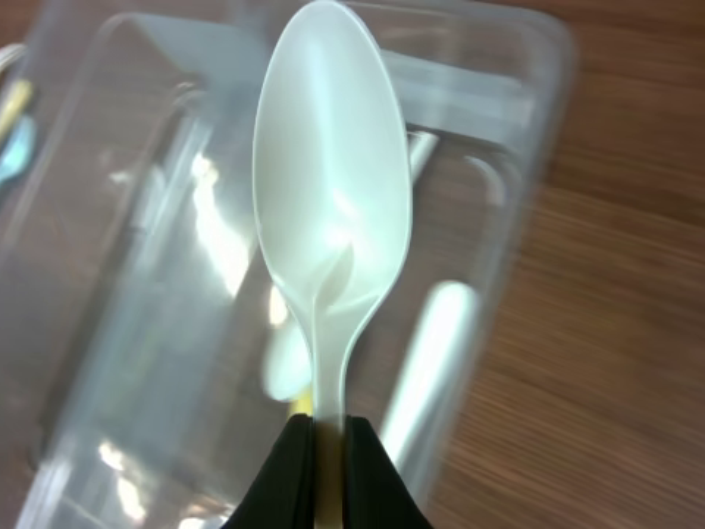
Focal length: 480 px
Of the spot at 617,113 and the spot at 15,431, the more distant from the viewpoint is the spot at 15,431.
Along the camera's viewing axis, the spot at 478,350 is 24.6 centimeters out.
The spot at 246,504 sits 6.0 centimeters from the camera.
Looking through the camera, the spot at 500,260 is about 25.2 centimeters away.
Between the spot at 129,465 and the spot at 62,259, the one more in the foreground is the spot at 129,465.
